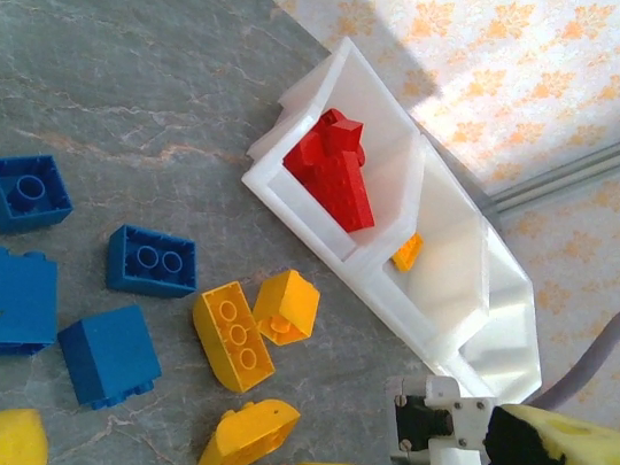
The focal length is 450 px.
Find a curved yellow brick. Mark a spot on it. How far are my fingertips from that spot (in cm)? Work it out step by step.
Where the fingertips would meet: at (263, 430), depth ≈ 9.4 cm
Curved yellow brick: at (246, 440), depth ≈ 24.3 cm
Ahead = object depth - fingertip depth = 24.3 - 9.4 = 14.9 cm
Right of the fingertips ≈ -0.7 cm
Down from the fingertips ≈ 6.1 cm
Straight-line distance = √(ahead² + right² + down²) = √(14.9² + (-0.7)² + 6.1²) = 16.1 cm
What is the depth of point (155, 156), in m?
0.312
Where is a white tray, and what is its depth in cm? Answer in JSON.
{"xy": [297, 210], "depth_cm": 34.0}
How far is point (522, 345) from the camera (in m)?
0.478
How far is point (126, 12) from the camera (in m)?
0.339
